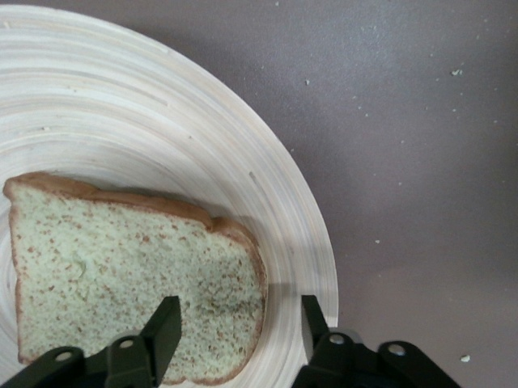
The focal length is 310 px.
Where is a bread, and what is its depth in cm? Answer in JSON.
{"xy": [99, 255], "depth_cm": 16.4}
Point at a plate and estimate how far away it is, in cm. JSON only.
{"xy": [105, 107], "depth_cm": 15.3}
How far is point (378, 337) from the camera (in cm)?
21.4
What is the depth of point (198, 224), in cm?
15.6
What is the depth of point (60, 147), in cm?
16.5
